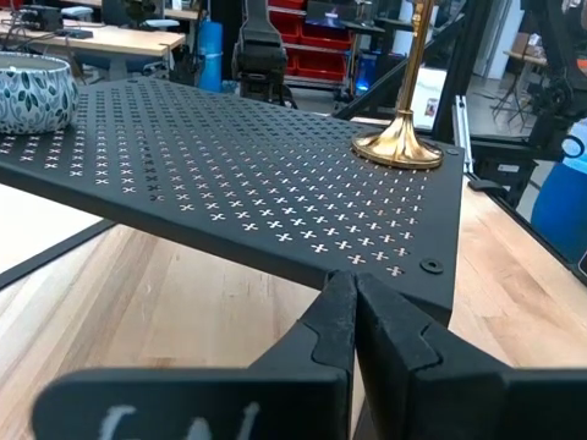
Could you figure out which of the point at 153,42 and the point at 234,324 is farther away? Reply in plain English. The point at 153,42 is more distant.
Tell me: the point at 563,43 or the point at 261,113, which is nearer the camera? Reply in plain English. That's the point at 261,113.
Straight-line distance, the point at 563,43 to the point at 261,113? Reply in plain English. That's roughly 70.9 centimeters.
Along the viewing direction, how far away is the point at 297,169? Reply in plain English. The point at 297,169 sits about 22.4 centimeters away.
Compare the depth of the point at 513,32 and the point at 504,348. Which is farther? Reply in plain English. The point at 513,32, it's more distant.
